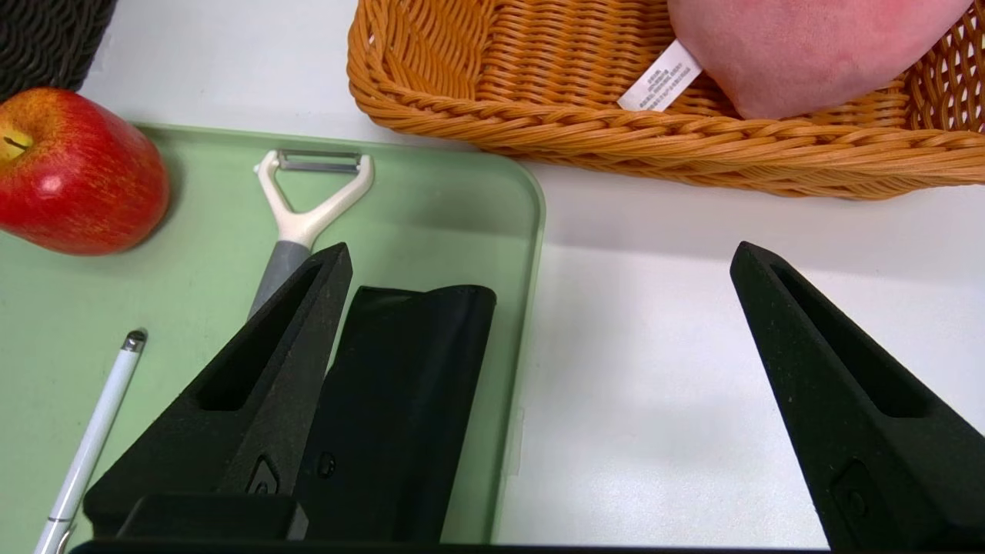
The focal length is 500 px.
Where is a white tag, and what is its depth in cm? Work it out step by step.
Location: (660, 75)
Edges: (646, 70), (676, 98)
Size in pixels = √((676 − 646)² + (98 − 70)²) = 41 px
True size ≈ 2.1 cm
Distance from the camera = focal length × true size ÷ size in pixels = 500 × 2.1 ÷ 41 = 25.6 cm
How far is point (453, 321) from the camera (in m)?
0.223
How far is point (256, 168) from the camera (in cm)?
29.3
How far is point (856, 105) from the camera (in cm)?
25.7
